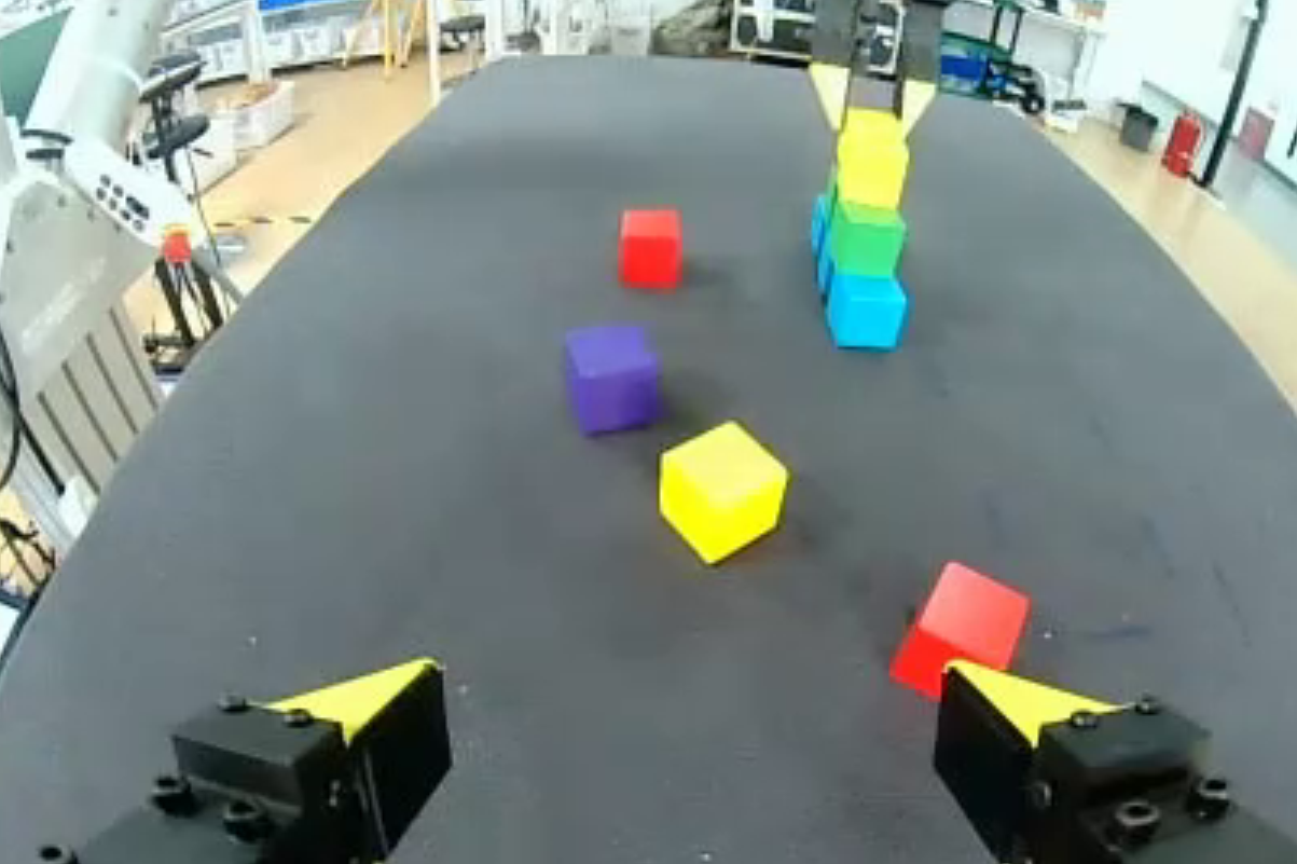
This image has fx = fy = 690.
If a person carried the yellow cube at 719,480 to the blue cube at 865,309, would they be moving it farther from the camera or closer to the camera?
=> Farther
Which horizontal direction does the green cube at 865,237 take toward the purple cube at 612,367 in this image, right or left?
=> Left
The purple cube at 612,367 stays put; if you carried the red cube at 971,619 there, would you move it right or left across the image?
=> Left
